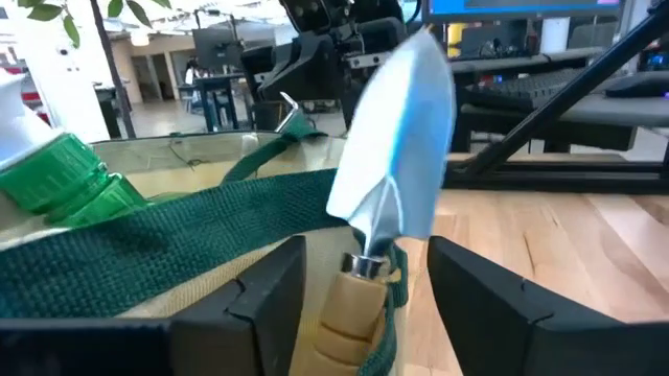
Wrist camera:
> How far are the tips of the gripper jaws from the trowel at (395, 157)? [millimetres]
32
